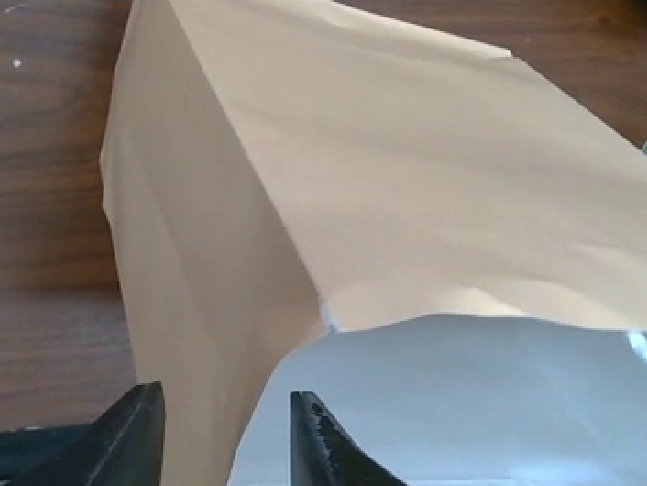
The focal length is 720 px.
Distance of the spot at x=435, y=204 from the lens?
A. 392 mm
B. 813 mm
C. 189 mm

C. 189 mm

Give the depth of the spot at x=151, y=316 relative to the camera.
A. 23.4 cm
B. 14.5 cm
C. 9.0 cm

A. 23.4 cm

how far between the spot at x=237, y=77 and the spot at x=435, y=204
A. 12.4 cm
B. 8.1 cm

B. 8.1 cm

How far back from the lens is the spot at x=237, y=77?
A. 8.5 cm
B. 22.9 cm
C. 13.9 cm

B. 22.9 cm

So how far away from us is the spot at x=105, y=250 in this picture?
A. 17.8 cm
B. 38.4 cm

B. 38.4 cm

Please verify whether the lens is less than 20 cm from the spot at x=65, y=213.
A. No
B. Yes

A. No

